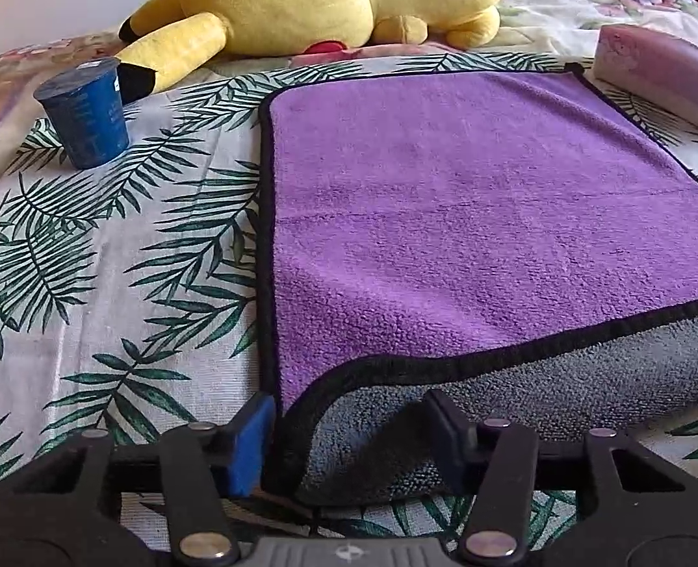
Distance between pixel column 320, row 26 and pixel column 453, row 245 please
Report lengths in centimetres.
~35.2 centimeters.
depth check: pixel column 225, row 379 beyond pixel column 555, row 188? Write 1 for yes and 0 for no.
0
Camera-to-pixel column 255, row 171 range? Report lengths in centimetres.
~29.1 centimeters.
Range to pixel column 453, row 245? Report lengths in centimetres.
~22.7 centimeters.
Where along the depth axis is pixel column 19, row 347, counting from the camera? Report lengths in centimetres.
~19.9 centimeters.
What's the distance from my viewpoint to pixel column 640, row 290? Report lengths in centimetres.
~20.0 centimeters.
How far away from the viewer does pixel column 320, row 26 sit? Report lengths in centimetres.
~45.9 centimeters.
